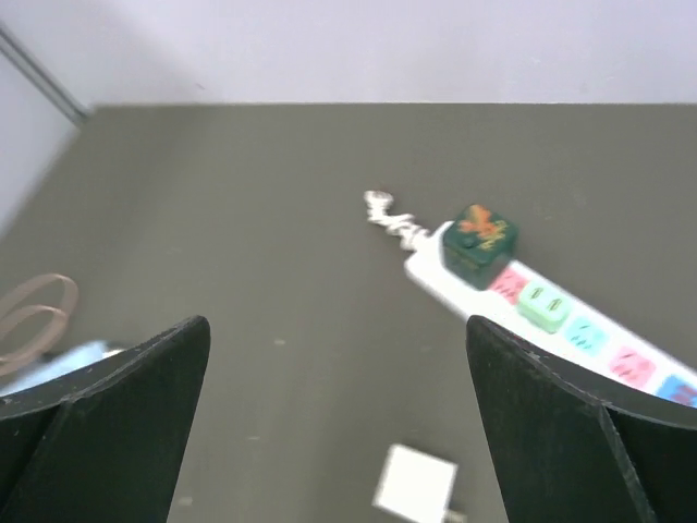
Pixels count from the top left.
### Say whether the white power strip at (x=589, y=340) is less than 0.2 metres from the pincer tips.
no

